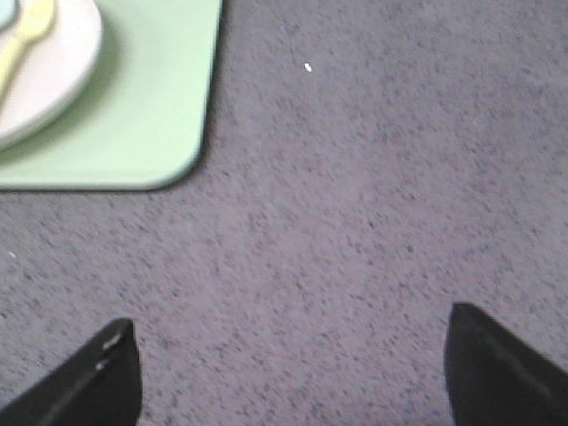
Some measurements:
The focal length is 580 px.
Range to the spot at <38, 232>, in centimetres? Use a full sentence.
The spot at <38, 232> lies at roughly 35.6 centimetres from the camera.
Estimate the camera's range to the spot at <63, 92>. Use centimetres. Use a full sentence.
Along the camera's viewing axis, the spot at <63, 92> is 39.3 centimetres out.
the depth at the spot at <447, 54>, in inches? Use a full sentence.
The spot at <447, 54> sits 17.0 inches from the camera.
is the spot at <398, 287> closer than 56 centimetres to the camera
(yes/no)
yes
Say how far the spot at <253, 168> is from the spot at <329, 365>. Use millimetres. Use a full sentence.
In the real scene, the spot at <253, 168> and the spot at <329, 365> are separated by 139 millimetres, point to point.
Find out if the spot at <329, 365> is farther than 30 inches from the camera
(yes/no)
no
